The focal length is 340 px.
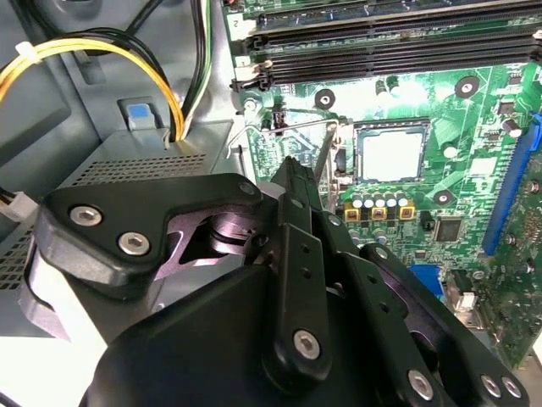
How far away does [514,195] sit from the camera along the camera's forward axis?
20.4 centimetres

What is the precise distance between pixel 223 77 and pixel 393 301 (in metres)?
0.162

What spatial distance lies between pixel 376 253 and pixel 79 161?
0.654ft

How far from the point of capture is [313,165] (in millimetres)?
221

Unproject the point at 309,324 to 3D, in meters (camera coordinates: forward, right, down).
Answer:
(0.068, 0.008, 0.025)

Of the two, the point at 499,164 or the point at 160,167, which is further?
the point at 499,164

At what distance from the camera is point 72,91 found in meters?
0.213

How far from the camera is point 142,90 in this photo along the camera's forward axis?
0.211 metres

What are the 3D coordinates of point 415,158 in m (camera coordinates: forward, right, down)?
(0.203, 0.088, -0.026)

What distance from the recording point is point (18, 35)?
17.7 centimetres

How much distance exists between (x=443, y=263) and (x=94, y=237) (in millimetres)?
264

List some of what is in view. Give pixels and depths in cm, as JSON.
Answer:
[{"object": "thin metal socket lever", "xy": [298, 127], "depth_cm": 20.4}]

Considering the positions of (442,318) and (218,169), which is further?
(218,169)

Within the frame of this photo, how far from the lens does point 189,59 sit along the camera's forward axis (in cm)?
19.6

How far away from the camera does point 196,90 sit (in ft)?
0.613

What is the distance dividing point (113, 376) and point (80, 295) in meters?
0.023

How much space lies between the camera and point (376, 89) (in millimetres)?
185

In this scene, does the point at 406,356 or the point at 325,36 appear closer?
the point at 406,356
